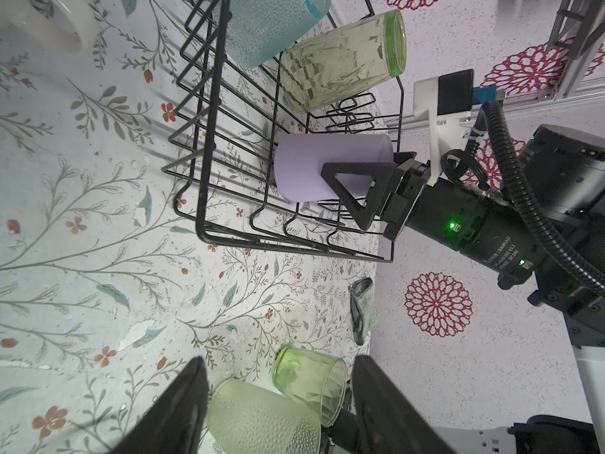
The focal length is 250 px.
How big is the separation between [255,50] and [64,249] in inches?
9.40

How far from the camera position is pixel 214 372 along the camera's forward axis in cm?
29.5

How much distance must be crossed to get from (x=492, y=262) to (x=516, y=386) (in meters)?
0.64

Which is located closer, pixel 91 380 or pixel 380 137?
pixel 91 380

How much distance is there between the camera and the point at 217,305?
0.29m

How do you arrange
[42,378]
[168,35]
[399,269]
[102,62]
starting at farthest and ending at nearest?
[399,269]
[168,35]
[102,62]
[42,378]

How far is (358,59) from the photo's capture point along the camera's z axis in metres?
0.30

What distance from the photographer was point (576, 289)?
0.21 meters

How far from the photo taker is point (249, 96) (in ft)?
1.07

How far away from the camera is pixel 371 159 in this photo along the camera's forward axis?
0.27 m

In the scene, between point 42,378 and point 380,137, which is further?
point 380,137

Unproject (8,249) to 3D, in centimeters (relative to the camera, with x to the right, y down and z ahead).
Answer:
(-19.1, 1.3, 15.0)

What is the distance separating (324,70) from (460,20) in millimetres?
418

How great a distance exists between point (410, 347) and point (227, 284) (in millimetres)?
697

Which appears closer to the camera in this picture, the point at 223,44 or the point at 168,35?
the point at 223,44

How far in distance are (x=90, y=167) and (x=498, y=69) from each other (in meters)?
0.84

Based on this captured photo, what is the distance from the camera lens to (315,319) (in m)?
0.50

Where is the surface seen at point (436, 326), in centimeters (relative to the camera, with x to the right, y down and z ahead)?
(38.5, 27.1, 77.0)

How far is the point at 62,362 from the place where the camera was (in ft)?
0.58

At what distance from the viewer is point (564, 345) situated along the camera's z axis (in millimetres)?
639

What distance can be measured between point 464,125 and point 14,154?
13.52 inches

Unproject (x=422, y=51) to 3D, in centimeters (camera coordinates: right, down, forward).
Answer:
(28.0, -38.7, 61.8)

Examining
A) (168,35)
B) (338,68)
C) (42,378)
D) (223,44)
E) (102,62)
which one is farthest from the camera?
(338,68)
